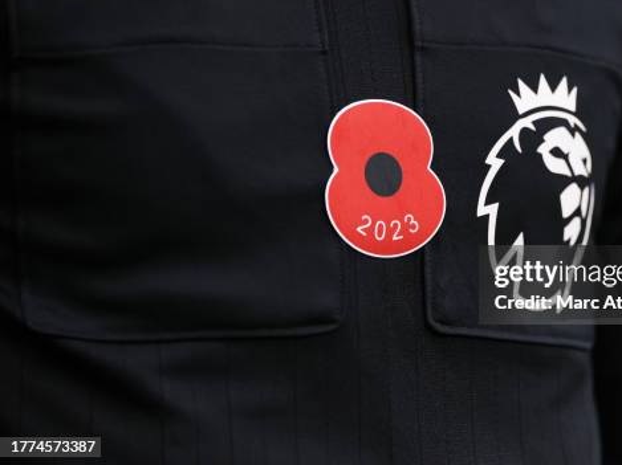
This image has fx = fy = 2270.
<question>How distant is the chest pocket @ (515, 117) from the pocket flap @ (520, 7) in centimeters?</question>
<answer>4.5</answer>
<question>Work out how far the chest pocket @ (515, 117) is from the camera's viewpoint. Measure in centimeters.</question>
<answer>87.4</answer>
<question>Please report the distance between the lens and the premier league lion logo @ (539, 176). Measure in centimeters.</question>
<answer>88.0</answer>
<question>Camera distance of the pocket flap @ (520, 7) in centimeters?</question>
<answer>88.6</answer>
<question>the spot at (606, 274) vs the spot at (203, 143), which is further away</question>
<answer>spot at (606, 274)</answer>
